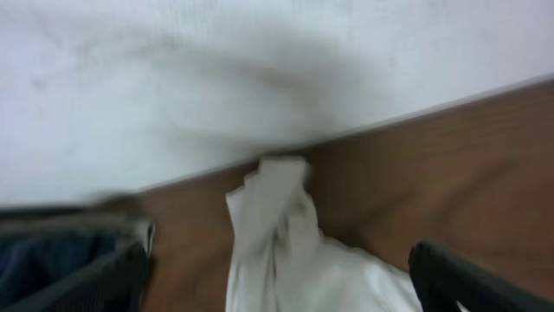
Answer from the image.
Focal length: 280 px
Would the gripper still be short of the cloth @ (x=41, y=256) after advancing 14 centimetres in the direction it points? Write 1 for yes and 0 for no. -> 0
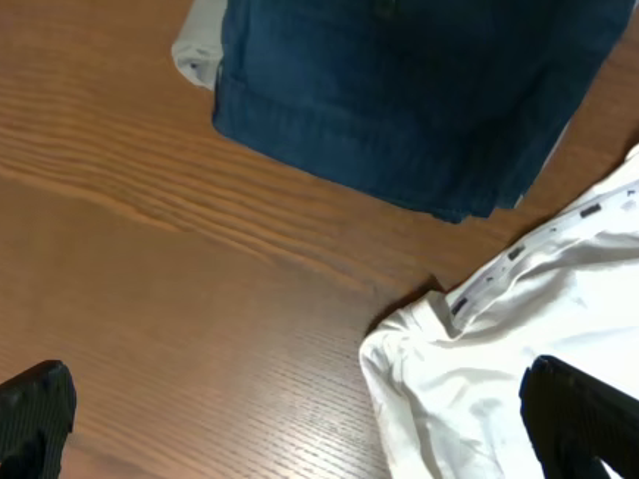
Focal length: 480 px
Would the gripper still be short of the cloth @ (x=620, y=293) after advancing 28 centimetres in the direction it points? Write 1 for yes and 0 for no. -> 0
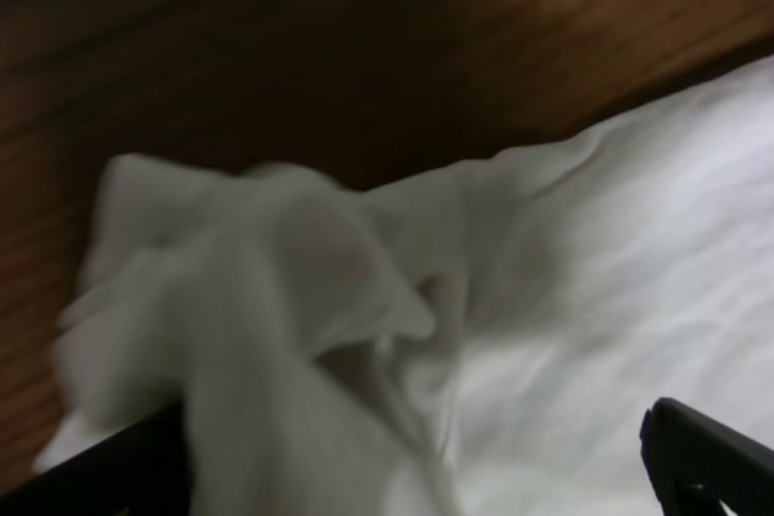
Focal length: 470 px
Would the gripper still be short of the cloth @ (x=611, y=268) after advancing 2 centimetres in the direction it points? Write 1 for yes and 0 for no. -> 1
